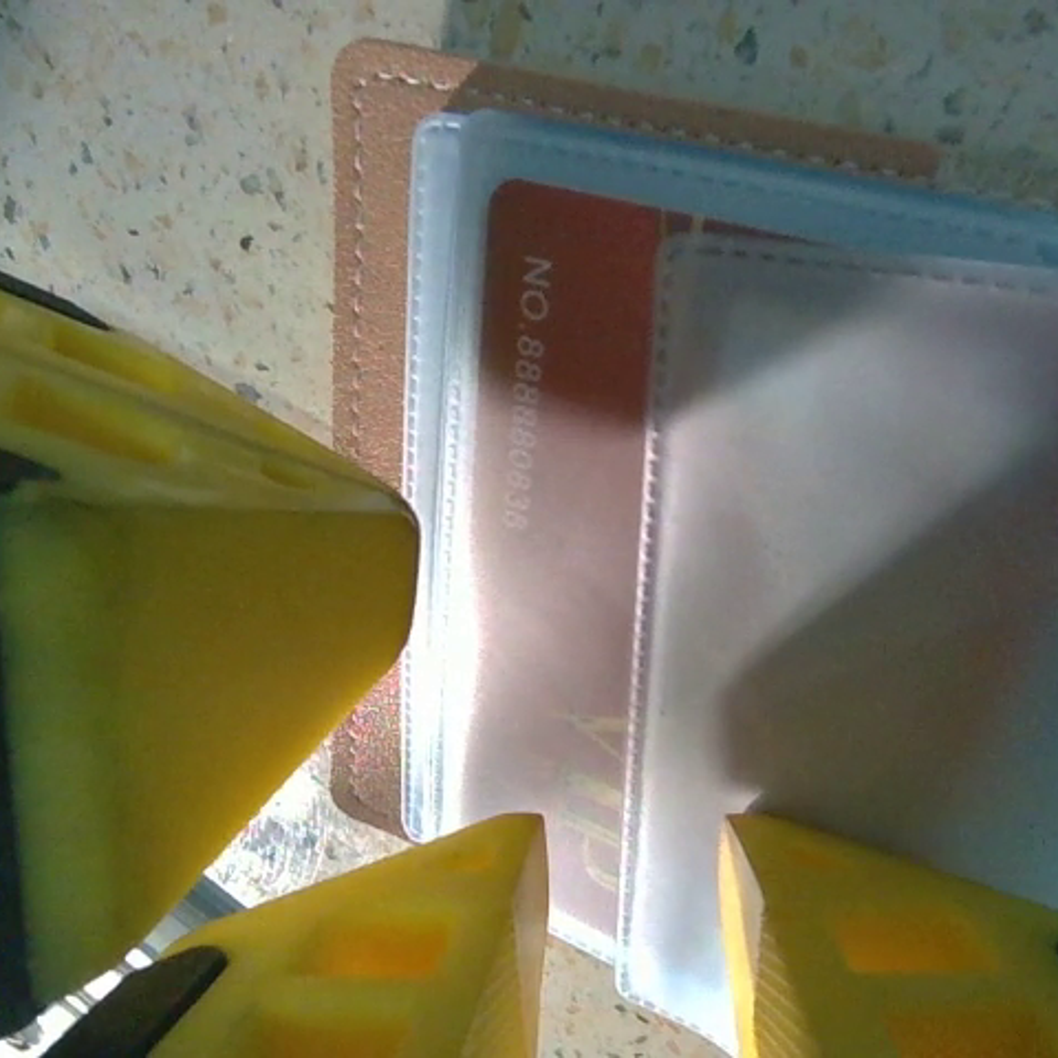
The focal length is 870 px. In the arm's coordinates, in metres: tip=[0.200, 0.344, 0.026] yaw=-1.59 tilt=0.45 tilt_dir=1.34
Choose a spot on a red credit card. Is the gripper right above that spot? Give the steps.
Red credit card: pixel (565, 331)
Where the gripper would land: (650, 835)
Error right in the image ≈ -0.010 m
Error up in the image ≈ 0.055 m
Image right, in the arm's axes = (cos(yaw), sin(yaw)) = (cos(-1.59), sin(-1.59)) = (-0.019, -1.000)
Image up, in the arm's axes = (-sin(yaw), cos(yaw)) = (1.000, -0.019)
Move = error right × image right + error up × image up = -0.010 × (-0.019, -1.000) + 0.055 × (1.000, -0.019) = (0.055, 0.009) m
Target = tip + move = (0.200, 0.344) + (0.055, 0.009) = (0.255, 0.353) m
Length of the move = √(0.055² + 0.009²) = 0.056 m
Lined up (within 0.02 m)? 0.056 ≥ 0.02, so no
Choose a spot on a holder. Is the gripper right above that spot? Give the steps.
Holder: pixel (371, 287)
Where the gripper would land: (650, 835)
Error right in the image ≈ -0.040 m
Error up in the image ≈ 0.057 m
Image right, in the arm's axes = (cos(yaw), sin(yaw)) = (cos(-1.59), sin(-1.59)) = (-0.019, -1.000)
Image up, in the arm's axes = (-sin(yaw), cos(yaw)) = (1.000, -0.019)
Move = error right × image right + error up × image up = -0.040 × (-0.019, -1.000) + 0.057 × (1.000, -0.019) = (0.058, 0.039) m
Target = tip + move = (0.200, 0.344) + (0.058, 0.039) = (0.258, 0.383) m
Length of the move = √(0.058² + 0.039²) = 0.070 m
Lined up (within 0.02 m)? 0.070 ≥ 0.02, so no
